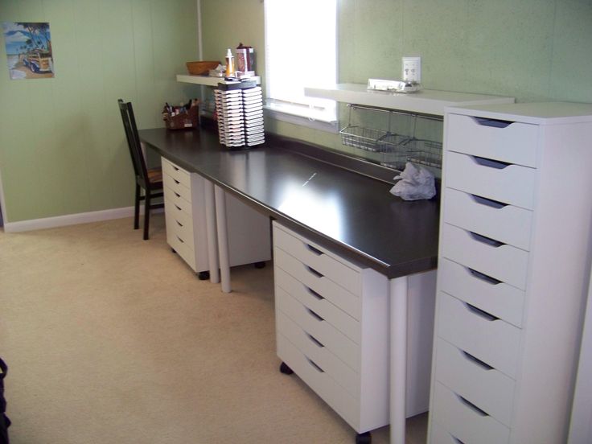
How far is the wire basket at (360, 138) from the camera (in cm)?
307.7
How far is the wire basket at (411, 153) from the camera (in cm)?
269.7
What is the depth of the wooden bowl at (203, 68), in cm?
482.8
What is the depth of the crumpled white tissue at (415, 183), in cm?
254.9
